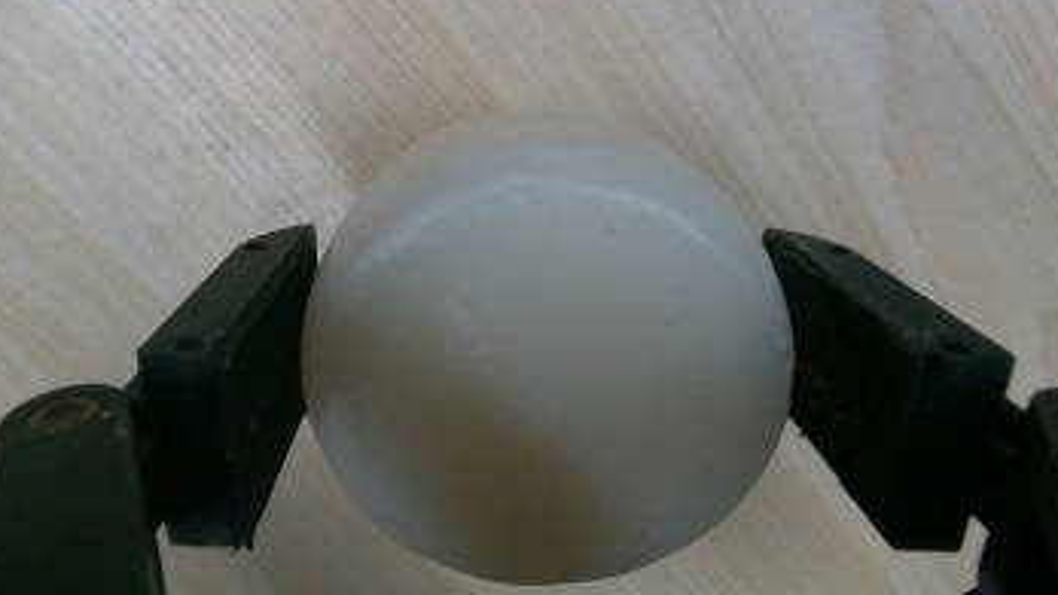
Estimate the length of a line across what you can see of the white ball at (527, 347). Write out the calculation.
Real span ~ 5.9 cm
Edge pixels: (303, 347), (791, 347)
Apparent span = 791 - 303 = 488 px
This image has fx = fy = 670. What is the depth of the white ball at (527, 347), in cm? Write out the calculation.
Depth = focal length * real span / apparent span = 670 * 5.9 / 488 = 8.1 cm
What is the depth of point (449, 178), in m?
0.074
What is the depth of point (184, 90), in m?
0.127
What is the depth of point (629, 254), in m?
0.072
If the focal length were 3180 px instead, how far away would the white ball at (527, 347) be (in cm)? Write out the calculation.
Depth = focal length * real span / apparent span = 3180 * 5.9 / 488 = 38.4 cm
